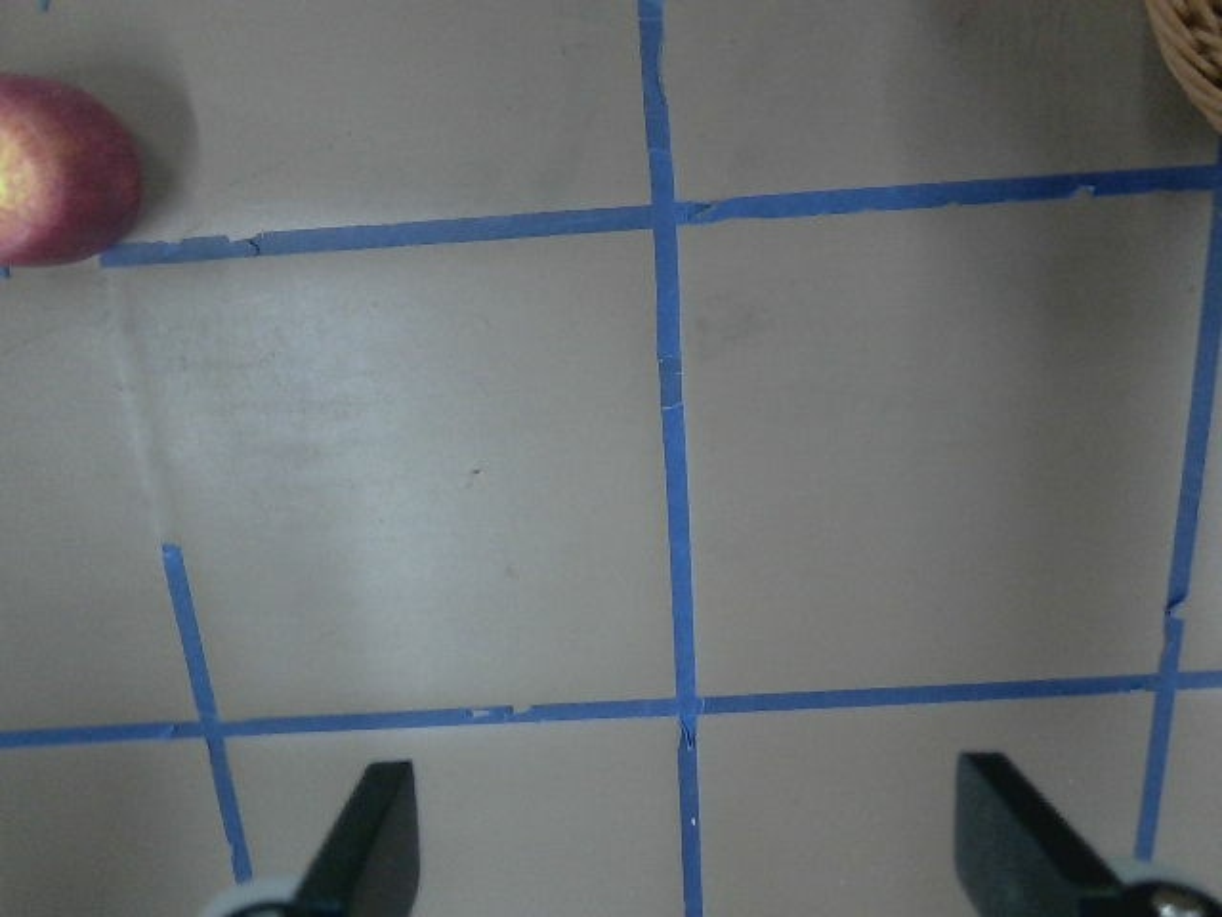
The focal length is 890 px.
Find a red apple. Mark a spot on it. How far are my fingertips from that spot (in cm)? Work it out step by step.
Where the fingertips would meet: at (680, 778), depth ≈ 16.0 cm
Red apple: at (69, 163), depth ≈ 32.8 cm
Forward = object depth - fingertip depth = 32.8 - 16.0 = 16.8 cm
Right of the fingertips ≈ -21.4 cm
Down from the fingertips ≈ -16.7 cm
Straight-line distance = √(forward² + right² + down²) = √(16.8² + (-21.4)² + (-16.7)²) = 31.9 cm
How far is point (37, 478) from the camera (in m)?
0.42
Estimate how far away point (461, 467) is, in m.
0.41
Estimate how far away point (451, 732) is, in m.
0.46
